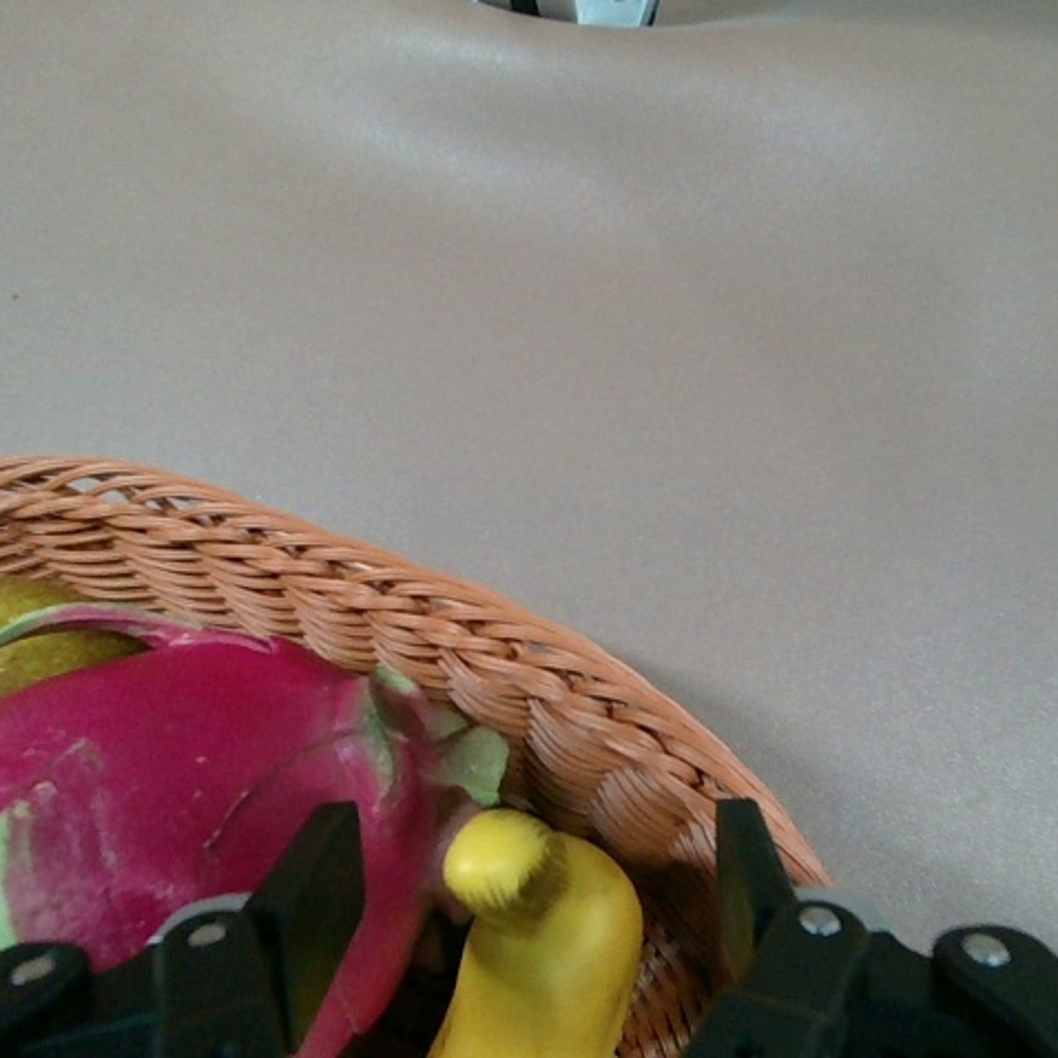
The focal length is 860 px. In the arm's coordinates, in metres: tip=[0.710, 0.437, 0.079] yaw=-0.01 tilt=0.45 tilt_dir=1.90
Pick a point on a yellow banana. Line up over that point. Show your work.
Yellow banana: pixel (547, 950)
Where the gripper would land: (537, 842)
Gap right in the picture ≈ 0.001 m
Gap up in the picture ≈ -0.019 m
Picture right, in the arm's axes = (cos(yaw), sin(yaw)) = (cos(-0.01), sin(-0.01)) = (1.000, -0.010)
Picture up, in the arm's axes = (-sin(yaw), cos(yaw)) = (0.010, 1.000)
Move = gap right · picture right + gap up · picture up = 0.001 · (1.000, -0.010) + (-0.019) · (0.010, 1.000) = (0.001, -0.019) m
Goal = tip + move = (0.710, 0.437) + (0.001, -0.019) = (0.711, 0.418) m
Distance to move = √(0.001² + (-0.019)²) = 0.019 m
Lined up already (within 0.02 m)? 0.019 < 0.02, so yes
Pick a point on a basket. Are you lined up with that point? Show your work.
Basket: pixel (215, 561)
Where the gripper would land: (537, 842)
Gap right in the picture ≈ -0.087 m
Gap up in the picture ≈ 0.065 m
Picture right, in the arm's axes = (cos(yaw), sin(yaw)) = (cos(-0.01), sin(-0.01)) = (1.000, -0.010)
Picture up, in the arm's axes = (-sin(yaw), cos(yaw)) = (0.010, 1.000)
Move = gap right · picture right + gap up · picture up = -0.087 · (1.000, -0.010) + 0.065 · (0.010, 1.000) = (-0.086, 0.066) m
Goal = tip + move = (0.710, 0.437) + (-0.086, 0.066) = (0.624, 0.503) m
Distance to move = √((-0.086)² + 0.066²) = 0.108 m
Lined up (within 0.02 m)? 0.108 ≥ 0.02, so no
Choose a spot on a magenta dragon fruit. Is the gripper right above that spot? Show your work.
Magenta dragon fruit: pixel (127, 771)
Where the gripper would land: (537, 842)
Gap right in the picture ≈ -0.068 m
Gap up in the picture ≈ 0.013 m
Picture right, in the arm's axes = (cos(yaw), sin(yaw)) = (cos(-0.01), sin(-0.01)) = (1.000, -0.010)
Picture up, in the arm's axes = (-sin(yaw), cos(yaw)) = (0.010, 1.000)
Move = gap right · picture right + gap up · picture up = -0.068 · (1.000, -0.010) + 0.013 · (0.010, 1.000) = (-0.068, 0.014) m
Goal = tip + move = (0.710, 0.437) + (-0.068, 0.014) = (0.642, 0.451) m
Distance to move = √((-0.068)² + 0.014²) = 0.069 m
Lined up (within 0.02 m)? 0.069 ≥ 0.02, so no
